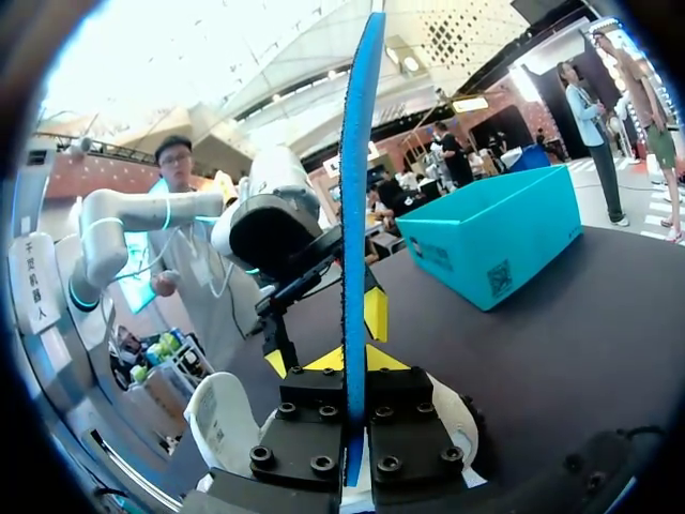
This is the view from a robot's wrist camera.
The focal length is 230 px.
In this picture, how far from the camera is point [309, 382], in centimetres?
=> 7.2 centimeters
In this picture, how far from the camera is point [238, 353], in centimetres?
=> 62.6 centimeters
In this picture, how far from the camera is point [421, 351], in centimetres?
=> 29.5 centimeters
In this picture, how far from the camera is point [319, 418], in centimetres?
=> 6.2 centimeters
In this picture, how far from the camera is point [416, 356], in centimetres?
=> 28.9 centimeters
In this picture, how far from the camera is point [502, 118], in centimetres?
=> 430.4 centimeters
